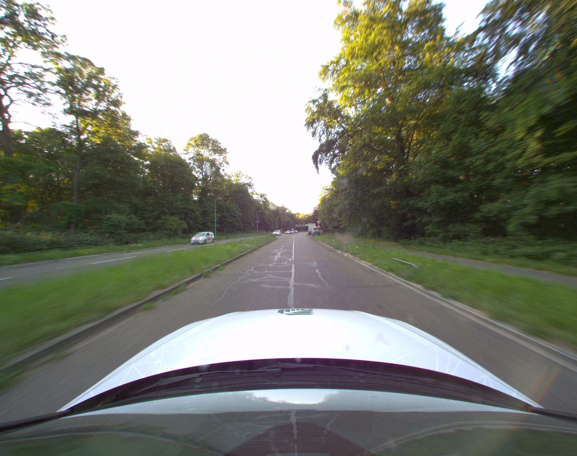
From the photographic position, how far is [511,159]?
949 cm

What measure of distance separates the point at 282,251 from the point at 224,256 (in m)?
5.69

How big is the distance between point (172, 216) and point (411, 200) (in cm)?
3388

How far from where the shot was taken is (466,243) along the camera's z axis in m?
11.8

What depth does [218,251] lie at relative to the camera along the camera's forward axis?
10878 mm

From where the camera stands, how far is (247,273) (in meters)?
7.82

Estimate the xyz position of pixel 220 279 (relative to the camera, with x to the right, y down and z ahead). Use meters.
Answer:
(-2.30, 1.64, 6.84)

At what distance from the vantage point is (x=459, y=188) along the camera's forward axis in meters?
11.5

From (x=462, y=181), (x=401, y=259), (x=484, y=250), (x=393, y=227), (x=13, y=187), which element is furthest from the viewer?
(x=13, y=187)

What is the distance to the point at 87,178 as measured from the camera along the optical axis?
22.5 m

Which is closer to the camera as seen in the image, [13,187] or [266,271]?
[266,271]

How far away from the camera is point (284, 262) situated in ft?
34.1

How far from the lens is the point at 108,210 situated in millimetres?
25050

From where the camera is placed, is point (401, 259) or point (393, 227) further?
point (393, 227)

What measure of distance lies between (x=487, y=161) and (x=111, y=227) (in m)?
32.2

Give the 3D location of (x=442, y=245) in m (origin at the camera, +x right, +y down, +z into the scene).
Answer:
(9.32, 1.13, 13.37)

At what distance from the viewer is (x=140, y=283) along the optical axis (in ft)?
16.8

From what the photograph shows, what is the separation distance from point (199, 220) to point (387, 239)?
33.1 m

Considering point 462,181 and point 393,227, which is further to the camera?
point 393,227

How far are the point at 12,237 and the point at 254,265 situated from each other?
1817 centimetres

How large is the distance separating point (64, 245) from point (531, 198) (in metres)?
30.3

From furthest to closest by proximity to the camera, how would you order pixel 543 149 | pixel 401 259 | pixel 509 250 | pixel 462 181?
pixel 462 181 > pixel 509 250 > pixel 543 149 > pixel 401 259

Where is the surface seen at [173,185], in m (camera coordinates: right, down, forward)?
(-21.87, -7.52, 39.53)
